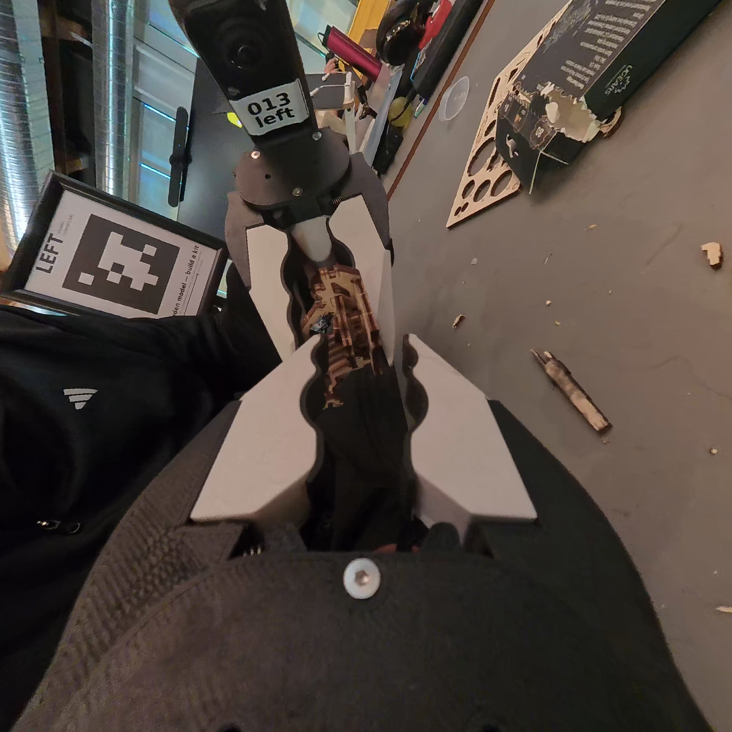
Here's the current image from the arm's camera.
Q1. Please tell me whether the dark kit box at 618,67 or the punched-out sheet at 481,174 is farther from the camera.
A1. punched-out sheet

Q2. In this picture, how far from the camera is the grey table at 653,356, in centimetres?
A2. 12.7

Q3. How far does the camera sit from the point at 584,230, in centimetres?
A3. 17.5

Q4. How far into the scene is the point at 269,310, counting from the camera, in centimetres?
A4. 17.0

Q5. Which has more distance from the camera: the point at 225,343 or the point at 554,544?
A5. point at 225,343

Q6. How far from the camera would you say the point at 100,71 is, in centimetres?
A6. 307.7

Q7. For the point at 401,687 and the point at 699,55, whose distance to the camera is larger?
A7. point at 699,55

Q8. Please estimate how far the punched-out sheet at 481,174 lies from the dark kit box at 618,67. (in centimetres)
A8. 12.7

